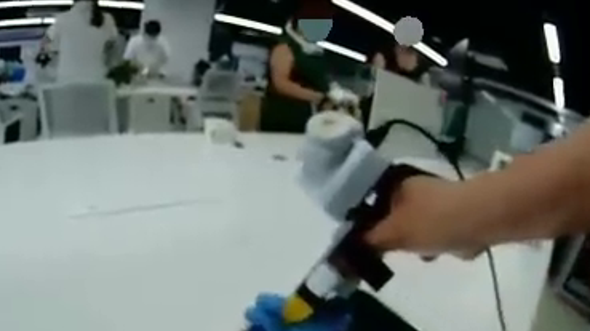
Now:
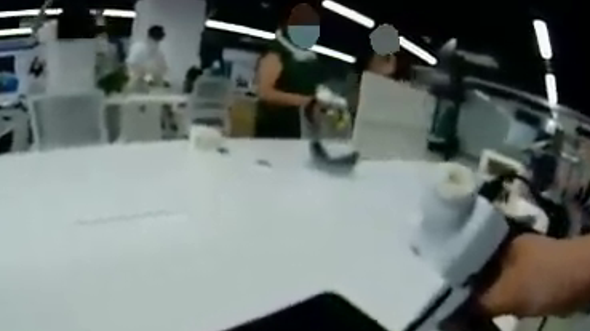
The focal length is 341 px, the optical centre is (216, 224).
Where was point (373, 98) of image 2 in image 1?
[386, 96]
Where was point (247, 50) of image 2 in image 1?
[255, 44]
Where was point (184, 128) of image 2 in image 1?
[194, 121]
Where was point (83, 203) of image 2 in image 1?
[96, 193]
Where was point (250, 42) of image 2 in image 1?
[258, 36]
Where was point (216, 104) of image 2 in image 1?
[224, 98]
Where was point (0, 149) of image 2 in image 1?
[8, 138]
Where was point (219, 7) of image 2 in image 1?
[228, 0]
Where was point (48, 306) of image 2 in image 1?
[62, 299]
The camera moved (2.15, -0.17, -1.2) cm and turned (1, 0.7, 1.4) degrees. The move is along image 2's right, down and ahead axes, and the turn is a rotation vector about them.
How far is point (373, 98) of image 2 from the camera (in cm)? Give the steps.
Match in image 1: (386, 96)
Lens distortion: too large to triangulate
Depth by eye ≈ 121.4 cm
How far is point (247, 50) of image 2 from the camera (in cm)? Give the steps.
Match in image 1: (255, 44)
Lens distortion: too large to triangulate
Depth by eye ≈ 519.4 cm
